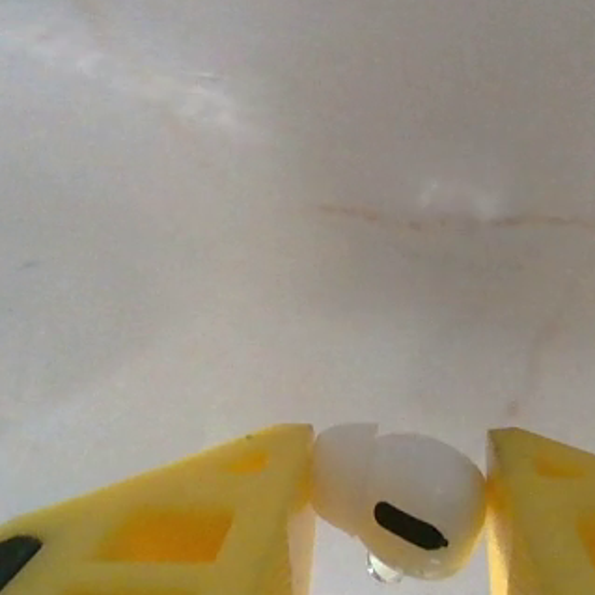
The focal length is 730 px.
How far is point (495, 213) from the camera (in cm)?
9.4
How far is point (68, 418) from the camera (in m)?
0.13
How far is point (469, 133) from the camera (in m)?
0.09
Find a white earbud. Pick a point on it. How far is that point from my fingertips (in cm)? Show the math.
Where the fingertips would meet: pixel (402, 462), depth ~ 9.4 cm
White earbud: pixel (392, 489), depth ~ 8.0 cm
Forward = object depth - fingertip depth = 8.0 - 9.4 = -1.4 cm
Right of the fingertips ~ -0.1 cm
Down from the fingertips ~ -0.2 cm
Distance = sqrt(forward**2 + right**2 + down**2) = sqrt((-1.4)**2 + (-0.1)**2 + (-0.2)**2) = 1.4 cm
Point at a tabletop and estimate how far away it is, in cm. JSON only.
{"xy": [396, 32], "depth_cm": 8.3}
